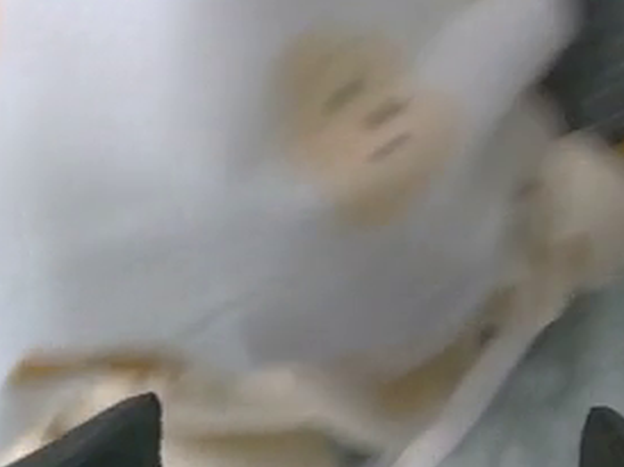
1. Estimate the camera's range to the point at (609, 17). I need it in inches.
8.2
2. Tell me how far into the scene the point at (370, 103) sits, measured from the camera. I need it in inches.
6.3
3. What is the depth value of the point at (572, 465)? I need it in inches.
11.1
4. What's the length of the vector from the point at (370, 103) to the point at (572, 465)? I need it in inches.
6.9
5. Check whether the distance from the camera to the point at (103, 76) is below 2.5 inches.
no
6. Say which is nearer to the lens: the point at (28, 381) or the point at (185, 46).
point at (185, 46)
